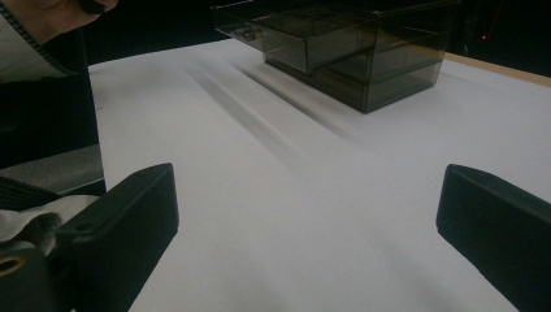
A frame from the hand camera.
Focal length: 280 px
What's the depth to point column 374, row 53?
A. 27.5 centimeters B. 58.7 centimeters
A. 27.5 centimeters
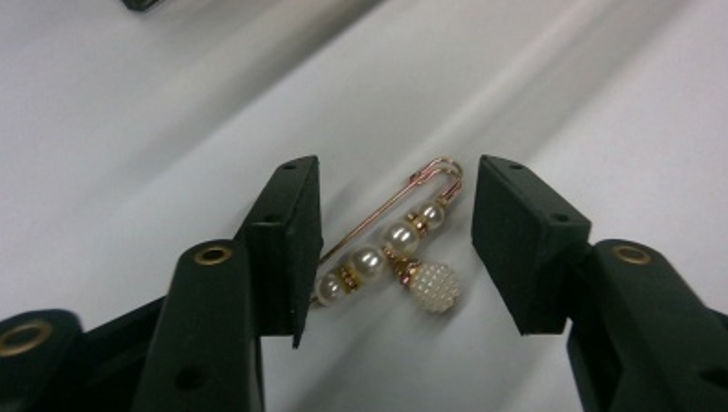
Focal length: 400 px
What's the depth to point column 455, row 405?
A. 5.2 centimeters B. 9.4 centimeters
B. 9.4 centimeters
